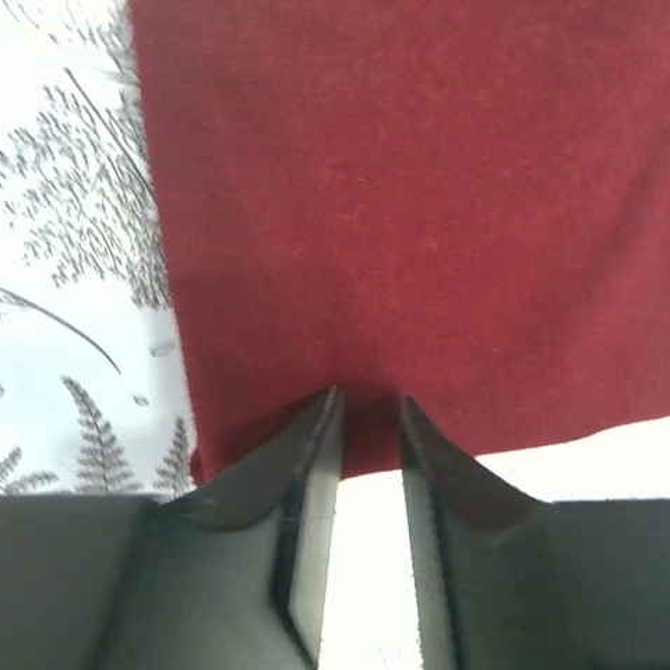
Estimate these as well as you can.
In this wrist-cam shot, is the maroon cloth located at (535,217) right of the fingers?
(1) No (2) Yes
(2) Yes

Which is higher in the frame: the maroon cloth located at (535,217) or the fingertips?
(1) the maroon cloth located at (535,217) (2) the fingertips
(1) the maroon cloth located at (535,217)

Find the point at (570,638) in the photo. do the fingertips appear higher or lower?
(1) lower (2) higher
(2) higher

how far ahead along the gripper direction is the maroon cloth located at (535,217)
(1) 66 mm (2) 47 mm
(2) 47 mm

